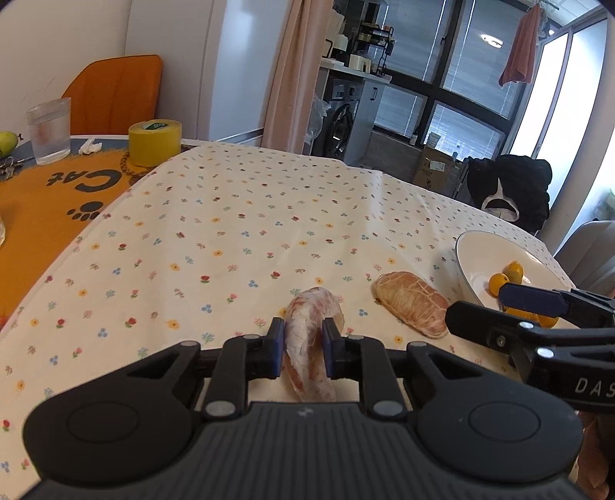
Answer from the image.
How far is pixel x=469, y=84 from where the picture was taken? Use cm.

It's 194.2 centimetres away.

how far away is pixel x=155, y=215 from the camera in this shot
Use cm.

It's roughly 23.8 centimetres from the lens.

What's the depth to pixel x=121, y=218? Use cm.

22.9 centimetres from the camera.

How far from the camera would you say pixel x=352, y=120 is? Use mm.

The depth is 1898 millimetres.

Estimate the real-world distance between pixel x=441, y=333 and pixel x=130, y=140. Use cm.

It's about 42.9 centimetres.

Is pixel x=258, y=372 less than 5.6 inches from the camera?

Yes

